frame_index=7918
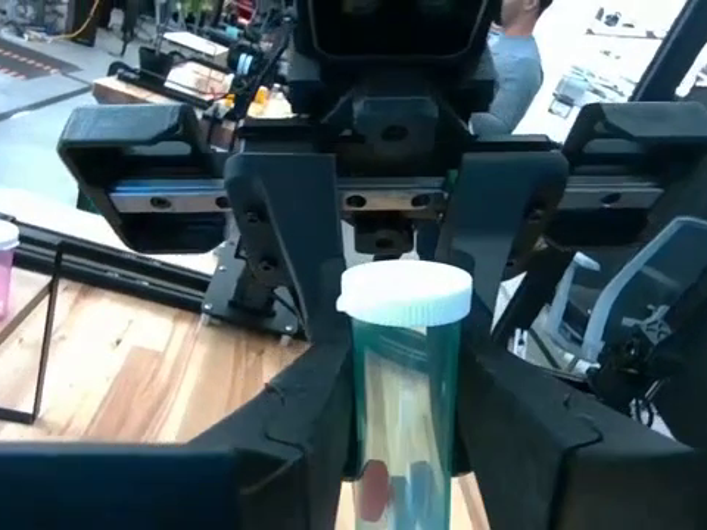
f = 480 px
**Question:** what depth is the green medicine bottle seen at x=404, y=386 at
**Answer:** Approx. 9.5cm

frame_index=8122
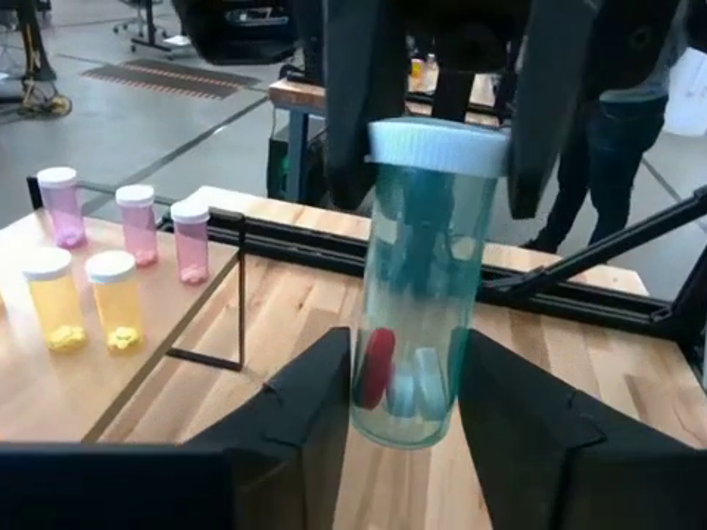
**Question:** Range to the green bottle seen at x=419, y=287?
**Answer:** Approx. 9.3cm

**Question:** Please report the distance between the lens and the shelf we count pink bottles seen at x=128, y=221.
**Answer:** Approx. 36.5cm

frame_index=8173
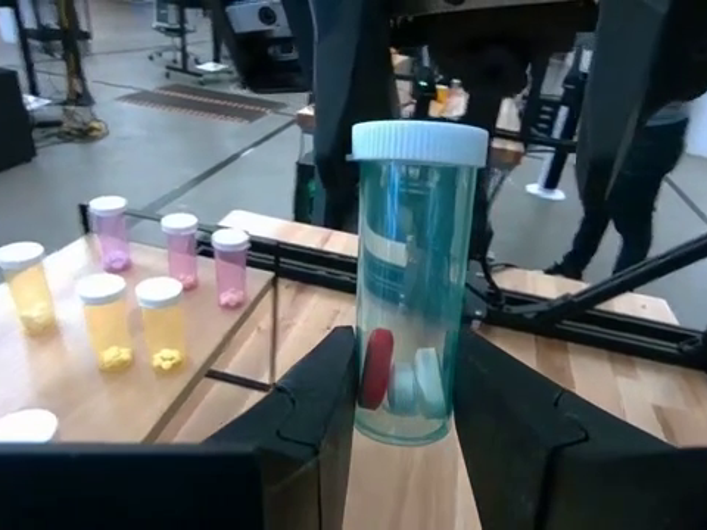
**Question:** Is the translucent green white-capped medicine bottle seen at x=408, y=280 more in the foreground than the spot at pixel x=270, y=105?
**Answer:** Yes

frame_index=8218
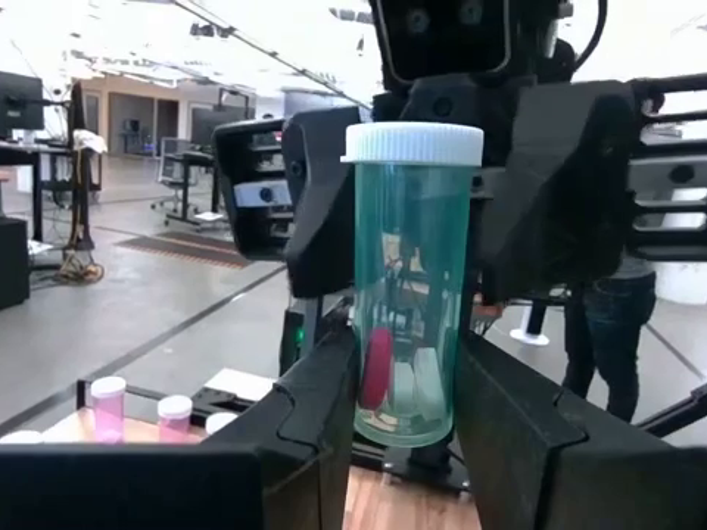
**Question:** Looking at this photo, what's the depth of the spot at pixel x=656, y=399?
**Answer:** Approx. 258.4cm

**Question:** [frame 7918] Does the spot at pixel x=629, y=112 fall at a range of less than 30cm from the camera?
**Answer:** Yes

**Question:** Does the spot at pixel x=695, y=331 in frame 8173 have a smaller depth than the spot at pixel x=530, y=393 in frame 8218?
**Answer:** No

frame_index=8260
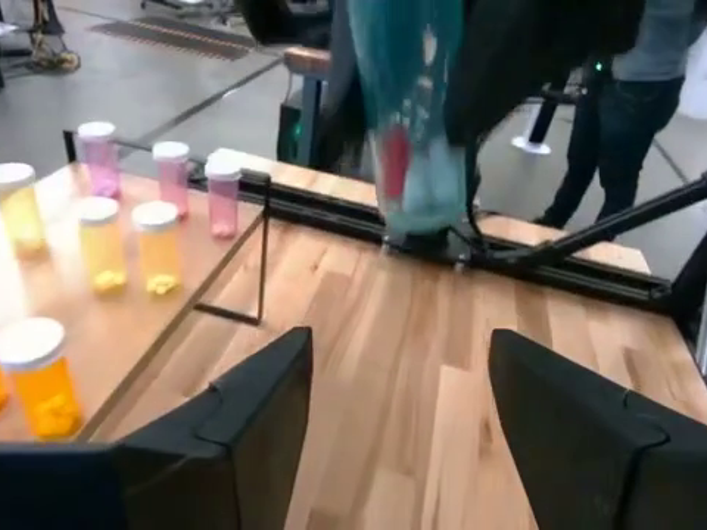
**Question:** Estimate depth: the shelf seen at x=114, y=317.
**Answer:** Approx. 30.7cm

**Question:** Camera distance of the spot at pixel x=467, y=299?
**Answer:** Approx. 60.6cm

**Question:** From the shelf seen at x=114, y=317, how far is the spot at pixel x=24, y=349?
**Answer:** Approx. 10.2cm

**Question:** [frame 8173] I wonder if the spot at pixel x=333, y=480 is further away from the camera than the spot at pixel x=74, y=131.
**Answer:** No

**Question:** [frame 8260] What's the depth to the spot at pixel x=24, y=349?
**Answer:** Approx. 20.5cm

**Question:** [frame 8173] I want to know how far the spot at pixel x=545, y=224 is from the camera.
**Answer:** Approx. 291.0cm

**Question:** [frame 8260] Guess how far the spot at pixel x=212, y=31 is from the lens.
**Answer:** Approx. 455.7cm

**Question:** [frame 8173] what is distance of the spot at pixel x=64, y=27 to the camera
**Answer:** Approx. 367.0cm

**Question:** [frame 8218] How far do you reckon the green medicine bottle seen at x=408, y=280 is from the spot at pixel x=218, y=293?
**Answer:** Approx. 368.4cm

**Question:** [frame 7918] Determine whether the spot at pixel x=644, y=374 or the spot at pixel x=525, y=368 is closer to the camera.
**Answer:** The spot at pixel x=525, y=368

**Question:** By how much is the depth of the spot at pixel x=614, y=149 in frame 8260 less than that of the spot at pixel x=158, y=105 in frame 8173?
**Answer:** 274.4cm

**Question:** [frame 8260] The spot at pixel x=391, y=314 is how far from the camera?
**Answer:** Approx. 56.6cm

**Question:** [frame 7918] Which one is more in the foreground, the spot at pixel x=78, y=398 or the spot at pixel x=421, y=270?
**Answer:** The spot at pixel x=421, y=270

